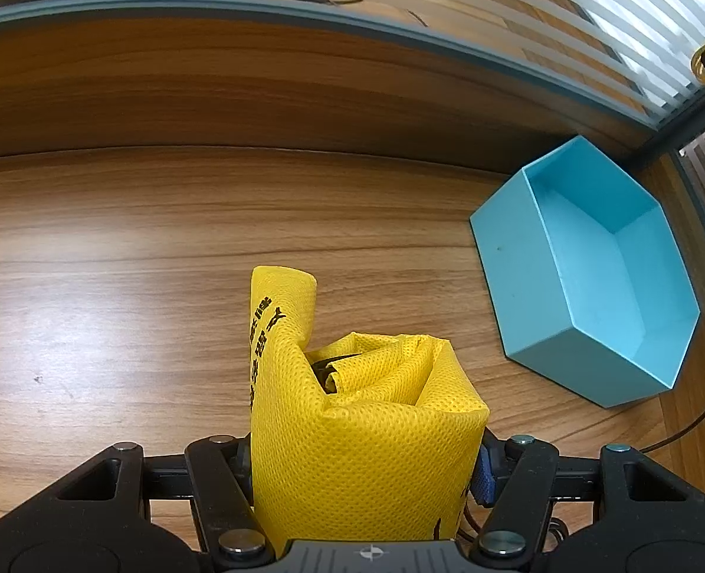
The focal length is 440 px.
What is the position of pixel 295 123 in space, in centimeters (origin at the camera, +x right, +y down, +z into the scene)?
(-4.8, -13.6, 35.2)

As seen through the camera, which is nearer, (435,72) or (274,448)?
(274,448)

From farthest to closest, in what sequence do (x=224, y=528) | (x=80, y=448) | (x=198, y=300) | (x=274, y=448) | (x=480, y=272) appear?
(x=480, y=272)
(x=198, y=300)
(x=80, y=448)
(x=274, y=448)
(x=224, y=528)

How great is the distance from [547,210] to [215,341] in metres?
0.37

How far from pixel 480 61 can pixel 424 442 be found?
12.32 inches

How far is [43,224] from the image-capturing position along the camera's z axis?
28.4cm

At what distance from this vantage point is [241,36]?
0.26 m

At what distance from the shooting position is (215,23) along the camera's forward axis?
0.797 ft

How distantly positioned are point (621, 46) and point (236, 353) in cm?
40.6

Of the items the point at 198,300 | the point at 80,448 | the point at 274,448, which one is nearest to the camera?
the point at 274,448

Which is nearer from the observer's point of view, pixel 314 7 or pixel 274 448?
pixel 274 448

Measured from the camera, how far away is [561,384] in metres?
0.37

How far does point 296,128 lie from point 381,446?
32.3cm

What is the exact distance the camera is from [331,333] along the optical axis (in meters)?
0.33

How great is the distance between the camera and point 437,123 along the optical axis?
1.229 ft

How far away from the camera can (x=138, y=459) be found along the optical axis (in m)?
0.08

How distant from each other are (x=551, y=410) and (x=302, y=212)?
282mm

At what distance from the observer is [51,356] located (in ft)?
0.82

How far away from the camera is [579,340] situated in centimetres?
30.3

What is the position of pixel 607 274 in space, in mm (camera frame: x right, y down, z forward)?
(294, -17, 451)

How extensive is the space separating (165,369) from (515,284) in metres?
0.28

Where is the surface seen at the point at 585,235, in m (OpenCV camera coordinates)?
(0.270, -0.062, 0.464)

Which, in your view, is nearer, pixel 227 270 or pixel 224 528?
pixel 224 528
